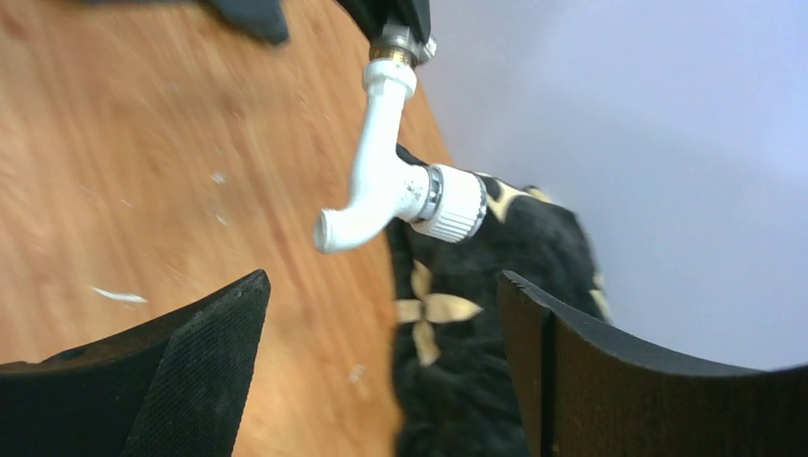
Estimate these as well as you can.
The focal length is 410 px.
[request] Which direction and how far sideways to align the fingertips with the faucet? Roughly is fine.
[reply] Right: 2 cm
